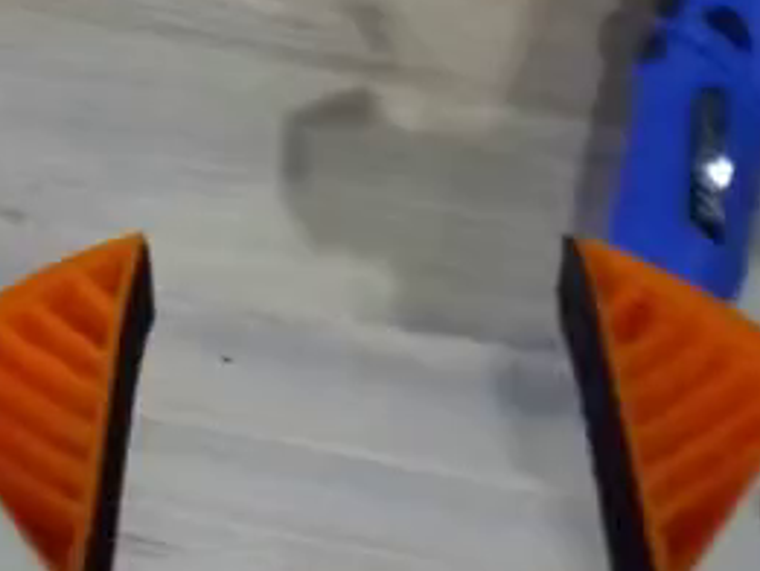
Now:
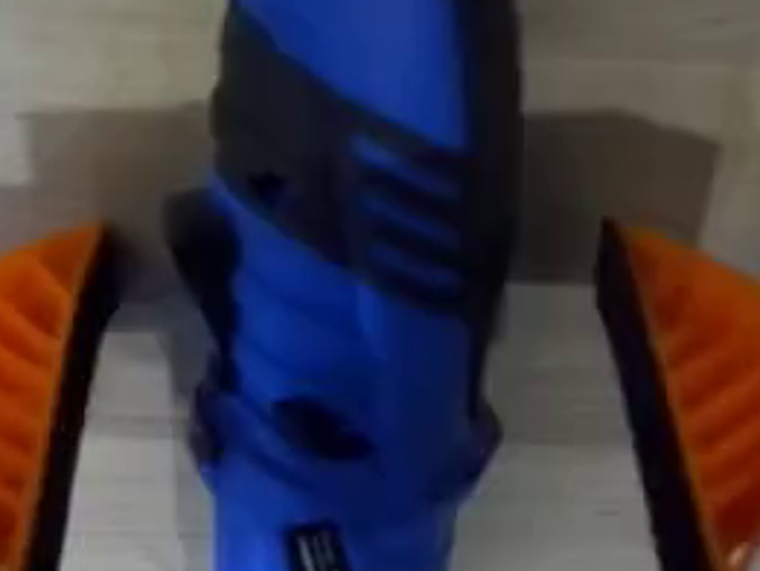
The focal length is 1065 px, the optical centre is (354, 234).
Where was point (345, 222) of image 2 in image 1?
out of view
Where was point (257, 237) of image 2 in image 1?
out of view
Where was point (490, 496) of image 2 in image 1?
out of view
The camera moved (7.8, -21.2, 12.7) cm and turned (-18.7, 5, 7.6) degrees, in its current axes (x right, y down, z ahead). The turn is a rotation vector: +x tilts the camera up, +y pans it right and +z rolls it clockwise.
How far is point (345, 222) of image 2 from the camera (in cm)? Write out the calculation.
Same point in image 1: out of view, so can't triangulate
Depth by eye ≈ 15.1 cm
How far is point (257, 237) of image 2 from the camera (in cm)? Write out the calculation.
Same point in image 1: out of view, so can't triangulate
Depth by eye ≈ 15.6 cm
